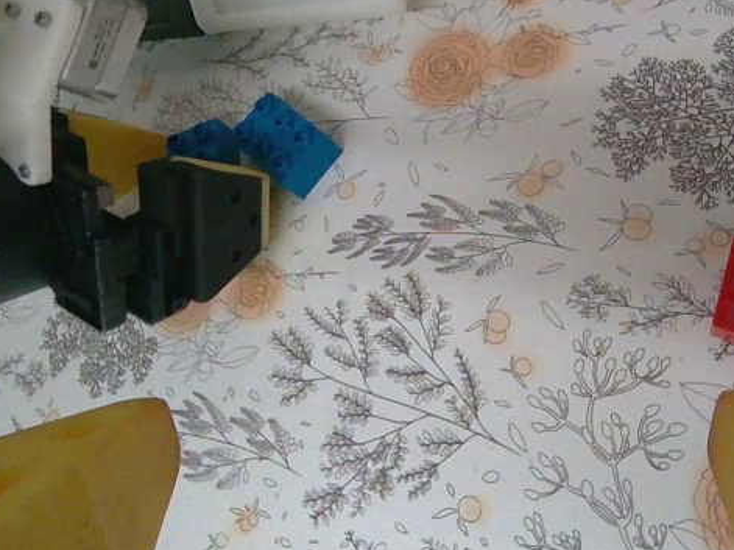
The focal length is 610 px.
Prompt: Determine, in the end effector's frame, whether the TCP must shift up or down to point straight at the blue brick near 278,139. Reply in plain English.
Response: For pointing at the blue brick near 278,139, the required vertical shift in the tool frame is down.

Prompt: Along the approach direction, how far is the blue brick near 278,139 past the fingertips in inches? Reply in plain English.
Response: For the fingertips to be even with the blue brick near 278,139, the arm must advance 8.1 in.

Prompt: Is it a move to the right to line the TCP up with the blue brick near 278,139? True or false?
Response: False

